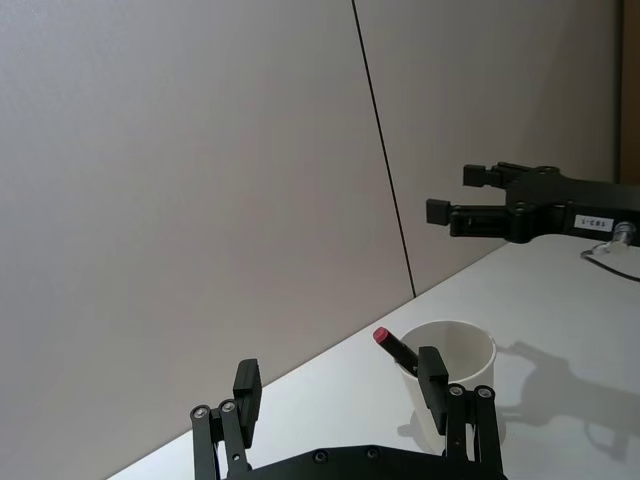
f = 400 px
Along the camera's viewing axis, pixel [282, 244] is 550 millimetres out.
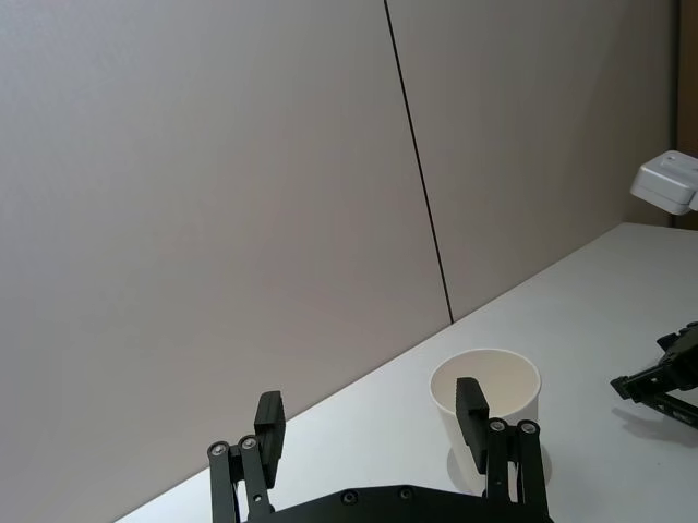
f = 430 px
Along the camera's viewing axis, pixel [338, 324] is 597 millimetres out.
